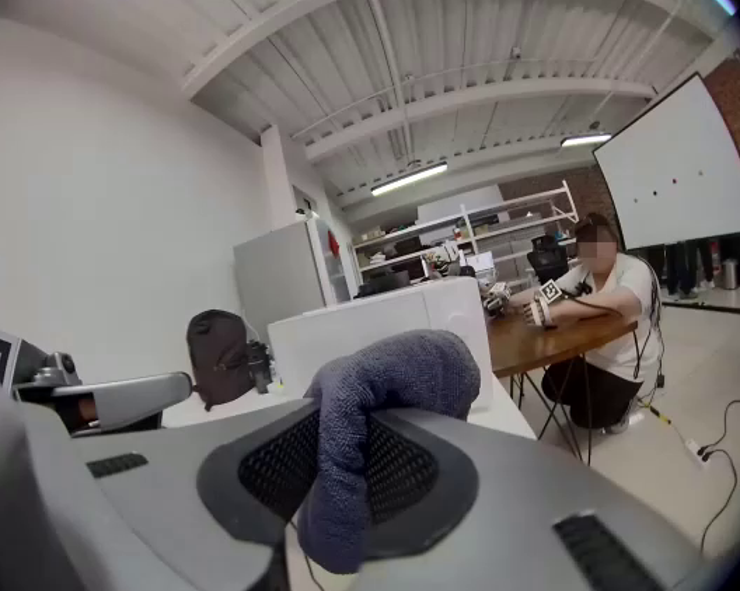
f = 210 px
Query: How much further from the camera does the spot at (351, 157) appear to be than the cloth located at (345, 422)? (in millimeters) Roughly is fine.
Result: 2553 mm.
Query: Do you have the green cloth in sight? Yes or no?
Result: No.
